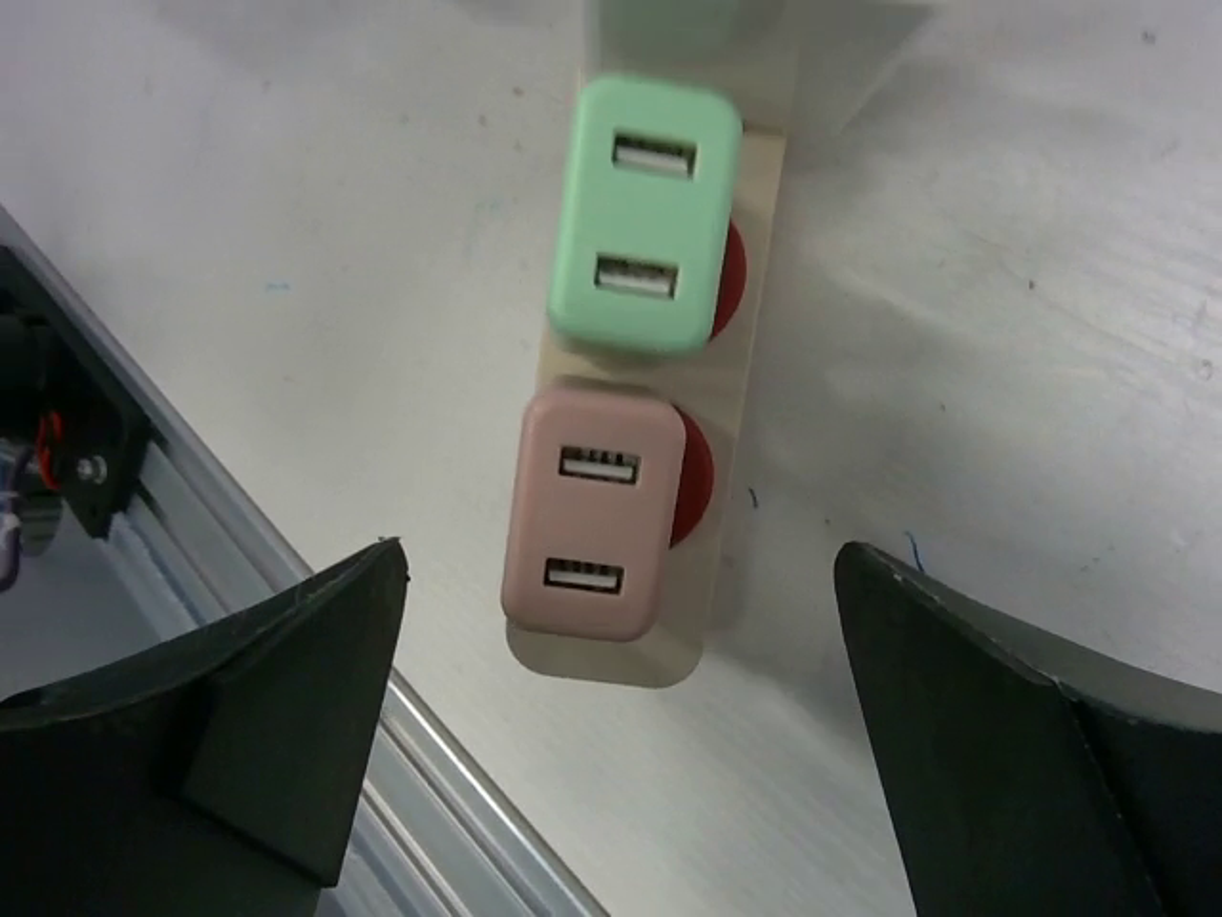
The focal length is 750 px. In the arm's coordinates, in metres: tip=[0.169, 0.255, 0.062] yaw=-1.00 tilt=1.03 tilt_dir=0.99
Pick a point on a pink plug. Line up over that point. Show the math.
Pink plug: at (592, 516)
Where the gripper would land: (619, 560)
Gap right in the picture ≈ 0.009 m (measured parallel to the ground, though from here the point appears left of the landing spot)
Gap up in the picture ≈ 0.010 m
Picture right, in the arm's axes = (cos(yaw), sin(yaw)) = (cos(-1.00), sin(-1.00)) = (0.540, -0.841)
Picture up, in the arm's axes = (-sin(yaw), cos(yaw)) = (0.841, 0.540)
Move = gap right × picture right + gap up × picture up = 0.009 × (0.540, -0.841) + 0.010 × (0.841, 0.540) = (0.013, -0.002) m
Goal = tip + move = (0.169, 0.255) + (0.013, -0.002) = (0.182, 0.253) m
Distance to move = √(0.013² + (-0.002)²) = 0.013 m
Lined up before moving (within 0.02 m)? 0.013 < 0.02, so yes
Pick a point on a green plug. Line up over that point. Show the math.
Green plug: at (644, 188)
Where the gripper would land: (619, 560)
Gap right in the picture ≈ 0.023 m
Gap up in the picture ≈ 0.061 m
Picture right, in the arm's axes = (cos(yaw), sin(yaw)) = (cos(-1.00), sin(-1.00)) = (0.540, -0.841)
Picture up, in the arm's axes = (-sin(yaw), cos(yaw)) = (0.841, 0.540)
Move = gap right × picture right + gap up × picture up = 0.023 × (0.540, -0.841) + 0.061 × (0.841, 0.540) = (0.064, 0.014) m
Goal = tip + move = (0.169, 0.255) + (0.064, 0.014) = (0.233, 0.269) m
Distance to move = √(0.064² + 0.014²) = 0.066 m
Lined up before moving (within 0.02 m)? 0.066 ≥ 0.02, so no
